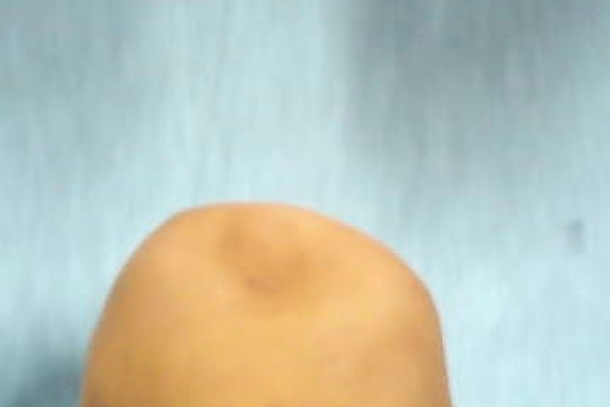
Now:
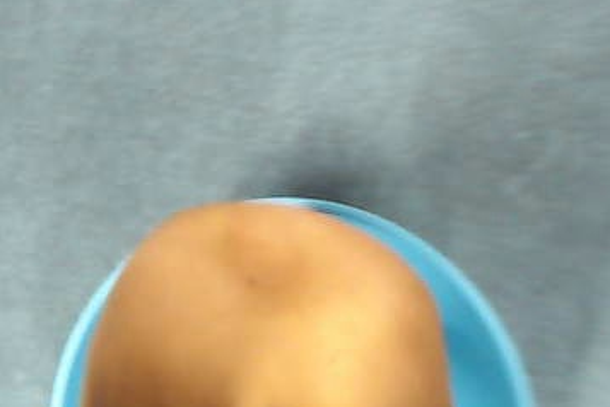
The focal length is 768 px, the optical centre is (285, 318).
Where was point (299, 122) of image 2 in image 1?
[39, 335]
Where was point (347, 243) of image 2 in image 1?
moved
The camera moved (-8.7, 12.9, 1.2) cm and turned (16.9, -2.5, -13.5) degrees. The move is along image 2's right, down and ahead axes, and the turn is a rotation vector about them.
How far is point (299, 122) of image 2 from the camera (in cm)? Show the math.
Match in image 1: (39, 335)
Lens distortion: small
With the camera's turn undone = (39, 335) rotated by (-16.9, 2.5, 13.5) degrees = (42, 509)
Shift in y = 509 - 122 = 387 px
Pixels from centre = 509 - 318 = 191 px
Depth = (focal length * move down - pixels from centre * move ahead) / shift = (768 * 12.9 - 191 * 1.2) / 387 = (9907.2 - 229.2) / 387 = 9678 / 387 = 25.0 cm
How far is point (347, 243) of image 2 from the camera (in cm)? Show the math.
Match in image 1: it moved, so can't triangulate
Estimated depth ≈ 10.8 cm
